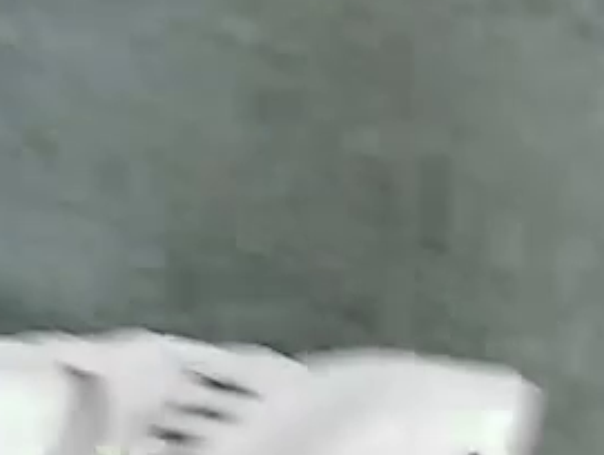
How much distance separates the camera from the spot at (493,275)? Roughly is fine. The depth is 10 inches.
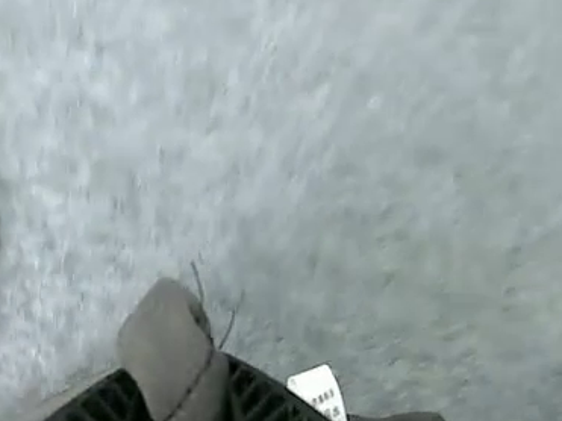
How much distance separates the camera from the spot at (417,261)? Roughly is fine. The depth is 11 inches.
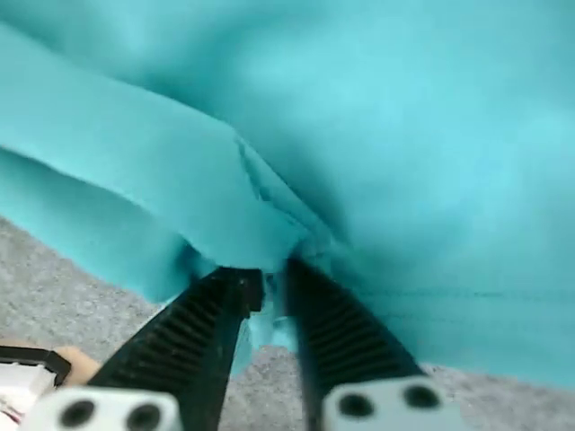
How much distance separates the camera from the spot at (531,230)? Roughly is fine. The depth is 5 inches.
